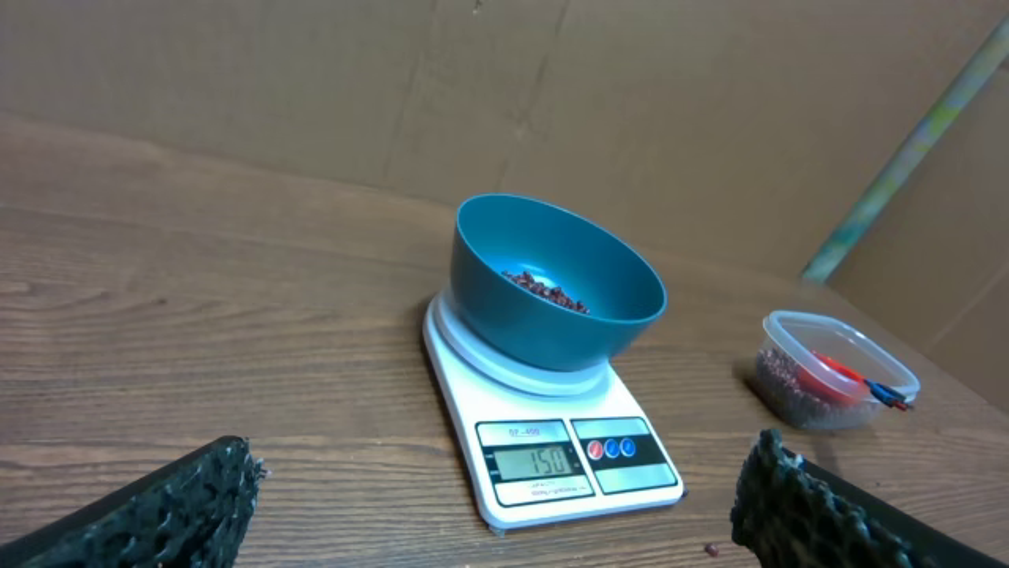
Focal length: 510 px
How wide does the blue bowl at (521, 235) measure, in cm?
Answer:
13.4
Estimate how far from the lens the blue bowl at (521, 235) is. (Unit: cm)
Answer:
45.0
